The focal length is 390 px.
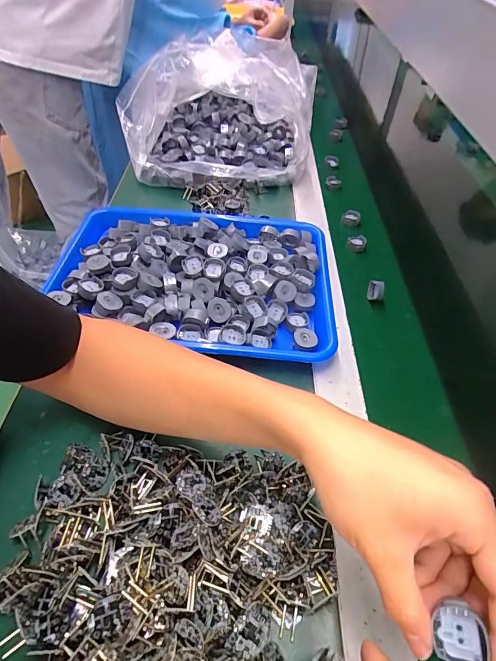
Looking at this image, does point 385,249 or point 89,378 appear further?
point 385,249

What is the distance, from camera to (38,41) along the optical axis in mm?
736

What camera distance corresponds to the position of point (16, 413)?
14.22 inches

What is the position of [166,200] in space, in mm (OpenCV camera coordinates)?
(-135, -214, 642)

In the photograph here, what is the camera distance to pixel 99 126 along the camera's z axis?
110.3 cm

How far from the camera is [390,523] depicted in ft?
0.636

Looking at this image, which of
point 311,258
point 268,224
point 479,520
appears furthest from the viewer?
point 268,224

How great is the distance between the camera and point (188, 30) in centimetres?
84.0

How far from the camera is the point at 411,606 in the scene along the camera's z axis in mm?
191

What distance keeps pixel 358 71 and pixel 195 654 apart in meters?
2.219

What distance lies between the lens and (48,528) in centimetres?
30.2

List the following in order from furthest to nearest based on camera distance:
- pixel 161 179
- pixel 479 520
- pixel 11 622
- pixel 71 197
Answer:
1. pixel 71 197
2. pixel 161 179
3. pixel 11 622
4. pixel 479 520

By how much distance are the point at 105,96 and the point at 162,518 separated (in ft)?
3.599

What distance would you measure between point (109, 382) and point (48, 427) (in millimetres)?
112

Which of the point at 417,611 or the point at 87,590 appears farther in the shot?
the point at 87,590

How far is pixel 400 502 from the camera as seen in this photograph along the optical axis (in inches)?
7.60

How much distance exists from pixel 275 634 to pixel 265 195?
0.587 meters

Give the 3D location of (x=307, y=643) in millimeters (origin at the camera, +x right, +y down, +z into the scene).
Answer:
(41, 217, 270)

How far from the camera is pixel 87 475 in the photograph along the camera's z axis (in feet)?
1.053

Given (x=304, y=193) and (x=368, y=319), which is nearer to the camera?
(x=368, y=319)

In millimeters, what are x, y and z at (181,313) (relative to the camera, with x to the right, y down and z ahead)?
(-74, -19, 436)

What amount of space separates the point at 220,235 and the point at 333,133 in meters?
0.487

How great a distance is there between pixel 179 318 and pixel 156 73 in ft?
1.702
